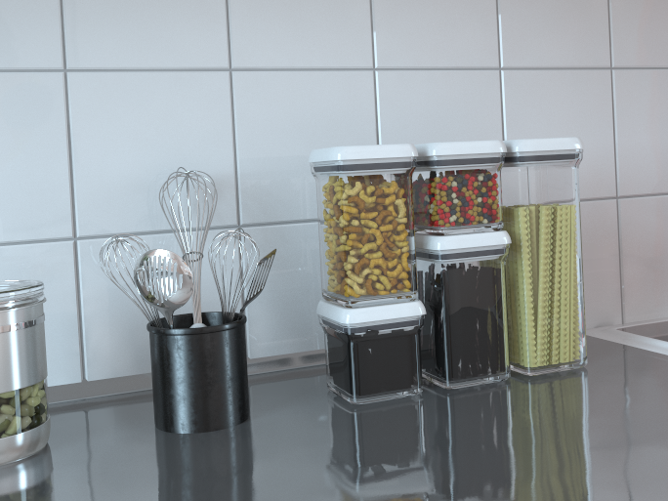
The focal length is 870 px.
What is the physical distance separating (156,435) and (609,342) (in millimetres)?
589

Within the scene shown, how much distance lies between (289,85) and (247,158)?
104 millimetres

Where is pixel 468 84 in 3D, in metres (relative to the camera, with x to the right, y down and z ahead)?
(0.18, -0.22, 1.14)

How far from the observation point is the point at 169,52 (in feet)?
3.26

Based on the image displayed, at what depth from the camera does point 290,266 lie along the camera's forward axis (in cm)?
106

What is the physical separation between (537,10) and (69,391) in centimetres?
77

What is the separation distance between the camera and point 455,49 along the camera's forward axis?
113 centimetres

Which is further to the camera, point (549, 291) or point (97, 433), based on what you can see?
point (549, 291)

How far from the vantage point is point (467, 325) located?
0.92 metres

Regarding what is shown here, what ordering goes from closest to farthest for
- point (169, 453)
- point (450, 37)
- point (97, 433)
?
point (169, 453)
point (97, 433)
point (450, 37)

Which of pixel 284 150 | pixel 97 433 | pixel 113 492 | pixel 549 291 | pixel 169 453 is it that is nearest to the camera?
pixel 113 492

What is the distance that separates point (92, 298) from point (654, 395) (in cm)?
61

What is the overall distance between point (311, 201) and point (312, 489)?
0.47 metres

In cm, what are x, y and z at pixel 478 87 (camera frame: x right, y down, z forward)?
(19, -22, 114)

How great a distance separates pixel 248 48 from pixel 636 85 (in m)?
0.58

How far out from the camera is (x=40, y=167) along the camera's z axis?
95 centimetres

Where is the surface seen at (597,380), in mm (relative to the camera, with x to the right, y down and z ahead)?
(279, 137, 921)

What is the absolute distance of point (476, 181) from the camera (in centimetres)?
91

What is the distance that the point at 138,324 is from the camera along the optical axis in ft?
3.29

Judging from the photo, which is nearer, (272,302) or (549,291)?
(549,291)

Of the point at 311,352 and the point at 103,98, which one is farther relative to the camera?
the point at 311,352

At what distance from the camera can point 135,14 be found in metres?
0.98

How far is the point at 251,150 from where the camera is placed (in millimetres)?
1036
